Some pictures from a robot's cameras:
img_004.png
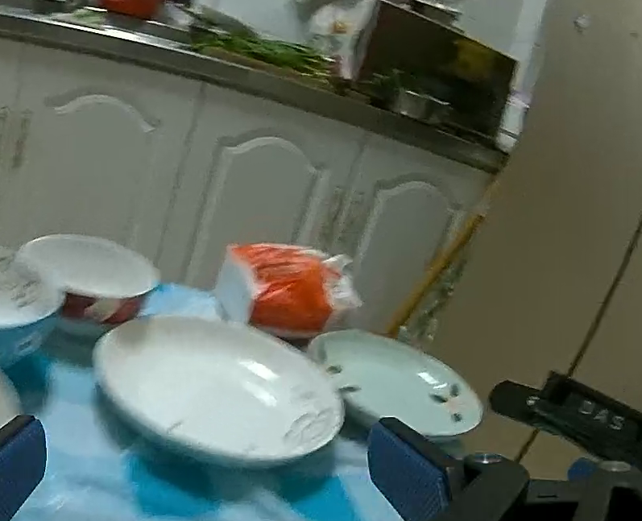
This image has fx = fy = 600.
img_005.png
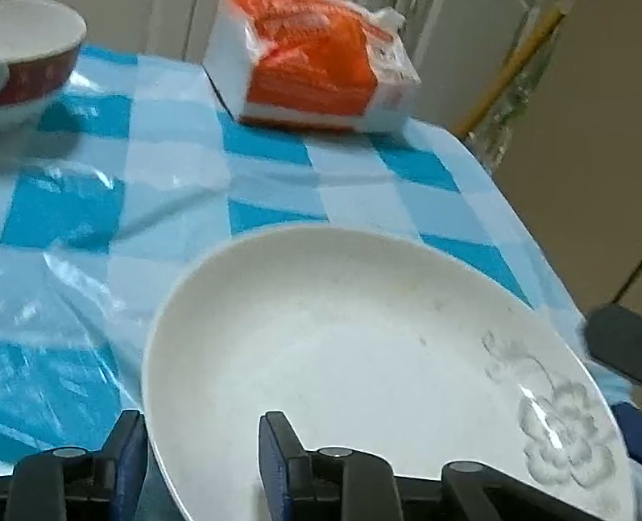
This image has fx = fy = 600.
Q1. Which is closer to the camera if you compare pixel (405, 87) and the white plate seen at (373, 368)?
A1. the white plate seen at (373, 368)

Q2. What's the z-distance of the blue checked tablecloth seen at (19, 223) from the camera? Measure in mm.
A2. 214 mm

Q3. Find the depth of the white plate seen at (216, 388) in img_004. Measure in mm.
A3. 423 mm

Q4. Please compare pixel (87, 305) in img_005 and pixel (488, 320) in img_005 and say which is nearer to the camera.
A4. pixel (87, 305) in img_005

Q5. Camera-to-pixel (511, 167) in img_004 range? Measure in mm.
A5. 1037 mm

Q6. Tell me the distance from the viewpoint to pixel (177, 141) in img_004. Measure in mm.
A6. 1193 mm

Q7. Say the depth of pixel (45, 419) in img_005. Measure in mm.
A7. 154 mm

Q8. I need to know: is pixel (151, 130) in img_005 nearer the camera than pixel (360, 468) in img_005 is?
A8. no

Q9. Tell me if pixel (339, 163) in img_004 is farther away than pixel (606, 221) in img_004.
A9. yes

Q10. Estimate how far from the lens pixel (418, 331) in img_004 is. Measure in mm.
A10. 1447 mm

